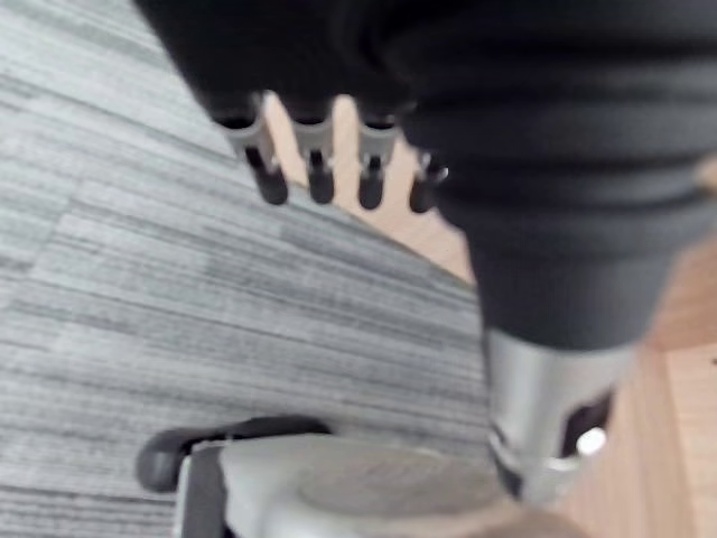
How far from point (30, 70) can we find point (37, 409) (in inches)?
15.75

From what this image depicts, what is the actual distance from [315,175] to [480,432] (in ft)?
1.508

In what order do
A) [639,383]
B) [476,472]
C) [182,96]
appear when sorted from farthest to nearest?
1. [639,383]
2. [182,96]
3. [476,472]

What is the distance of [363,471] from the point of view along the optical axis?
0.522 feet

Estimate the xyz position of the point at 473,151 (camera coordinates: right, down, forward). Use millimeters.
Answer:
(14, -17, 45)

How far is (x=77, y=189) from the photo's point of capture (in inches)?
14.95

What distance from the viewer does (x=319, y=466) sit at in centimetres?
17.8

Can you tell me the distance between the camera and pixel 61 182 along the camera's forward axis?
1.232 feet

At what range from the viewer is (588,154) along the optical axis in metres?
0.038

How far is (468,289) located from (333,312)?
0.239m

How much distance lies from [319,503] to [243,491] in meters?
0.091

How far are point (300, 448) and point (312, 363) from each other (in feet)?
0.636

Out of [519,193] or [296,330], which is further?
[296,330]

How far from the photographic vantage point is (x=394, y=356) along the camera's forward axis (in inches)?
18.22

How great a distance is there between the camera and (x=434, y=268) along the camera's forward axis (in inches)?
21.25

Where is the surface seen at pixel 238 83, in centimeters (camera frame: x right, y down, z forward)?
(-2.7, -4.1, 7.2)

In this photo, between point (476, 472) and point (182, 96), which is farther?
point (182, 96)

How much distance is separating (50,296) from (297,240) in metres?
0.263

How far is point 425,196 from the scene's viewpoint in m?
0.119

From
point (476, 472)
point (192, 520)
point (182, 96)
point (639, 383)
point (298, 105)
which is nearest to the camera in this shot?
point (298, 105)

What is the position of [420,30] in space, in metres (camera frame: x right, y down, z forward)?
(0.007, -0.032, 0.044)

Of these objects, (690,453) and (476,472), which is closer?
(476,472)

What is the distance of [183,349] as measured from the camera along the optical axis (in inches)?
14.42
